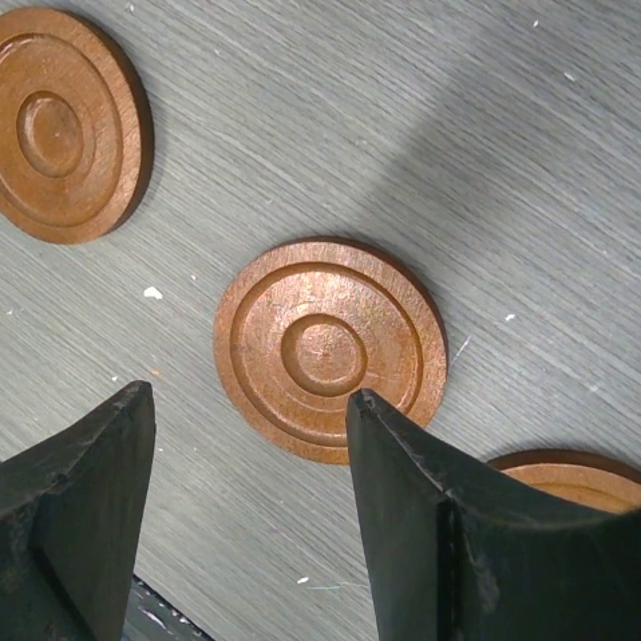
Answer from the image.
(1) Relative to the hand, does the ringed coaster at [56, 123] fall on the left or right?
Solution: left
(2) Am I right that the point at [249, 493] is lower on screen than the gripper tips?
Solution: yes
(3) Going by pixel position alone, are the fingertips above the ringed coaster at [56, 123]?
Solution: no
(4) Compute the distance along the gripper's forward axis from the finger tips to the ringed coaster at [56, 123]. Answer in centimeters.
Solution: 17.2
